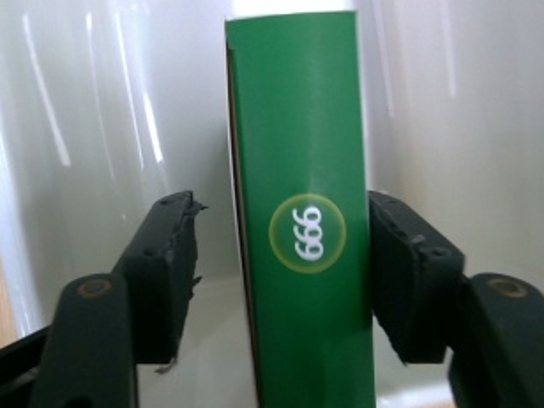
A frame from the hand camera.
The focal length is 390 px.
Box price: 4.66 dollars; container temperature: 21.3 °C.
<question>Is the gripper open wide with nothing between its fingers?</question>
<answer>No, there is a box between its fingers.</answer>
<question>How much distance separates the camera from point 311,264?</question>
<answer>7.8 cm</answer>
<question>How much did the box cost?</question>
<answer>I can't tell the box's price from the photo.</answer>
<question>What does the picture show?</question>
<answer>A green box marked with 999 in a circle stands between two black gripper fingers, inside a glossy white container.</answer>
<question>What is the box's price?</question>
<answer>4.66 dollars</answer>
